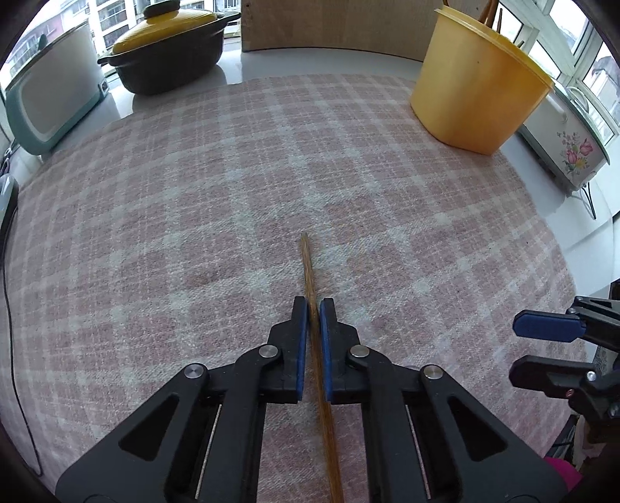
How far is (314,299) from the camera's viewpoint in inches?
5.07

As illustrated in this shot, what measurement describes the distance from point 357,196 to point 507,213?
0.175 m

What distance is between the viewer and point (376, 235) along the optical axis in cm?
15.3

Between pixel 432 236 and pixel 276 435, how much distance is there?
164mm

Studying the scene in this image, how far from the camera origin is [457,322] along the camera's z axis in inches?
5.25

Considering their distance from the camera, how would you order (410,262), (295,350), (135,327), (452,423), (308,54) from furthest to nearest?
(308,54) → (410,262) → (135,327) → (295,350) → (452,423)

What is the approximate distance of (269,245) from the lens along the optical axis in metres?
0.141

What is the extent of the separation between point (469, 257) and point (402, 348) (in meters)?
0.092

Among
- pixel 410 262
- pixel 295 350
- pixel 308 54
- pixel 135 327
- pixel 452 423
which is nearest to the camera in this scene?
pixel 452 423

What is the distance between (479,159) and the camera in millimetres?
217

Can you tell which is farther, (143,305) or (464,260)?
(464,260)

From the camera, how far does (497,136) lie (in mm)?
185

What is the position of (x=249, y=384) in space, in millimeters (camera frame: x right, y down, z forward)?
(-18, 42, 62)

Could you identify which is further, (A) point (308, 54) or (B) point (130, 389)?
(A) point (308, 54)

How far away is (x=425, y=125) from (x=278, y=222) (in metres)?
0.199

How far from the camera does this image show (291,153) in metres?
0.175

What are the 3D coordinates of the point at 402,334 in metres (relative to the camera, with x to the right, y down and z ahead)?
(0.054, 0.053, 0.127)

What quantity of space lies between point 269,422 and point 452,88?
29.2 cm

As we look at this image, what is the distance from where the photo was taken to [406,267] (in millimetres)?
146

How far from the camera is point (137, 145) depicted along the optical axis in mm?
165

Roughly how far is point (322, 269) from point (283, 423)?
0.299 ft

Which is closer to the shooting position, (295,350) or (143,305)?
(295,350)

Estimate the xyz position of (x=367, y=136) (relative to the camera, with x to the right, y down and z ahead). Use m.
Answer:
(0.051, -0.100, 0.197)
